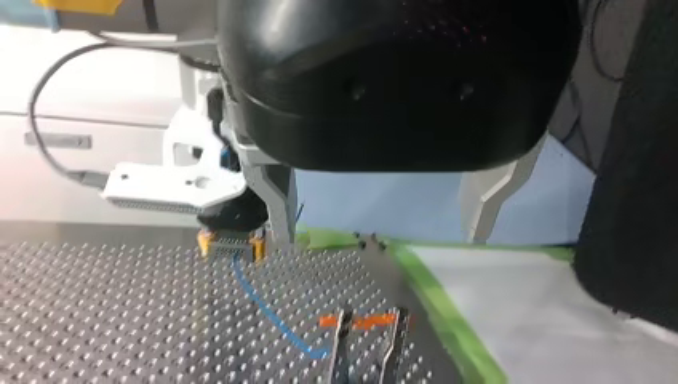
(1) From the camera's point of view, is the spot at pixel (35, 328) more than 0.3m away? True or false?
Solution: true
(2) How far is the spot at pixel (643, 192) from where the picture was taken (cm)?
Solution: 63.0cm
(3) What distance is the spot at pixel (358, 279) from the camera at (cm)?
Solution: 58.0cm
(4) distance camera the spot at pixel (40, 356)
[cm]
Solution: 37.7cm
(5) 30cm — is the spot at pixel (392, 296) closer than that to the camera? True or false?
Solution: false
